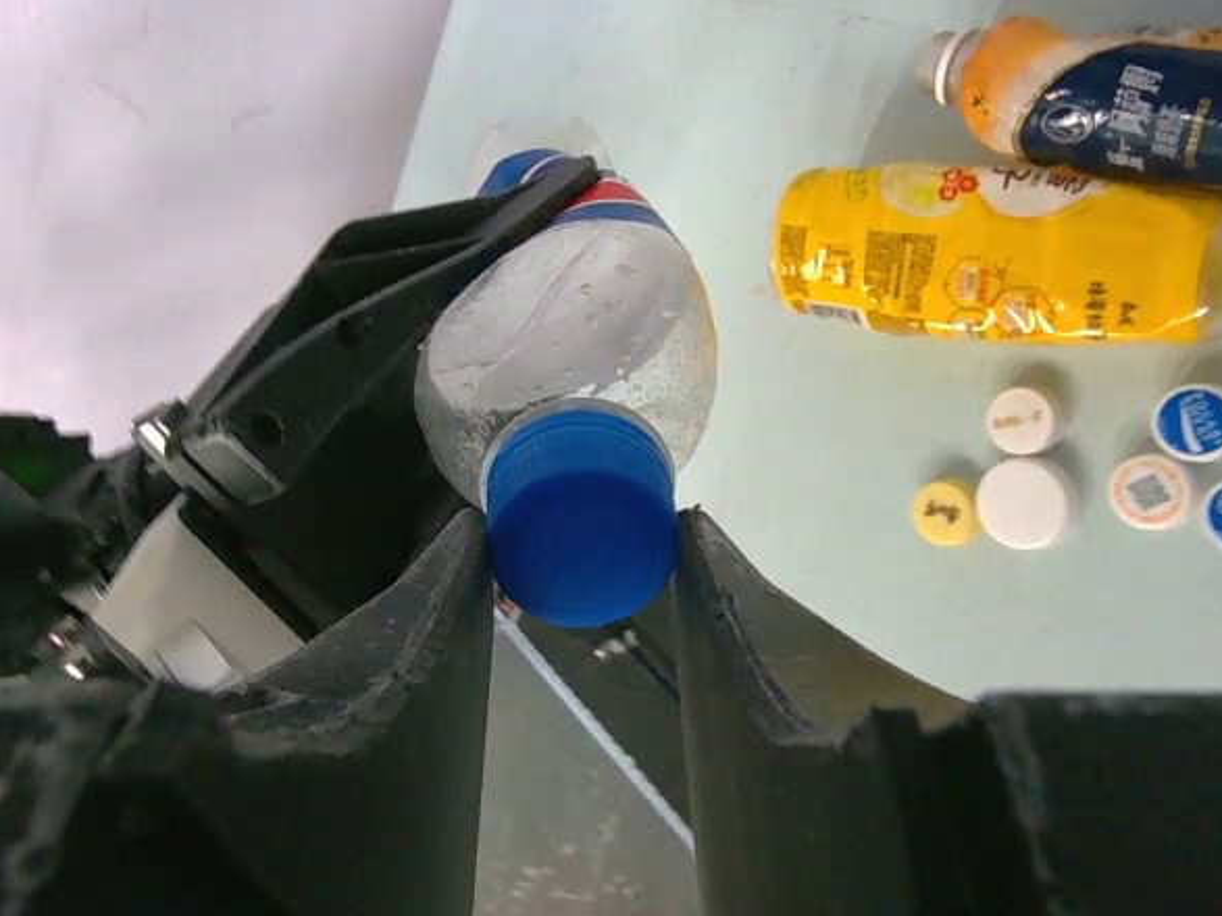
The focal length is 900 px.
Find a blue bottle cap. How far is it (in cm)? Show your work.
Position in the image: (577, 479)
Edge pixels: (573, 409), (590, 625)
Apparent size = sqrt((590 - 573)**2 + (625 - 409)**2) = 217 px
True size ~ 3.2 cm
Distance = focal length * true size / apparent size = 900 * 3.2 / 217 = 13.3 cm
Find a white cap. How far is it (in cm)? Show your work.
Position in the image: (1025, 488)
Edge pixels: (977, 503), (1073, 503)
Apparent size = 1073 - 977 = 96 px
True size ~ 3.8 cm
Distance = focal length * true size / apparent size = 900 * 3.8 / 96 = 35.6 cm
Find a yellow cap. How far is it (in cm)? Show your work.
Position in the image: (946, 519)
Edge pixels: (946, 479), (946, 546)
Apparent size = 546 - 479 = 67 px
True size ~ 3.0 cm
Distance = focal length * true size / apparent size = 900 * 3.0 / 67 = 40.3 cm
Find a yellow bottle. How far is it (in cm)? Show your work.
Position in the image: (1031, 255)
Edge pixels: (1072, 342), (1081, 175)
Apparent size = sqrt((1081 - 1072)**2 + (342 - 175)**2) = 167 px
True size ~ 6.2 cm
Distance = focal length * true size / apparent size = 900 * 6.2 / 167 = 33.4 cm
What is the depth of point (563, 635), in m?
0.595
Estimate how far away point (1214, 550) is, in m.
0.337
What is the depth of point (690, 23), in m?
0.531
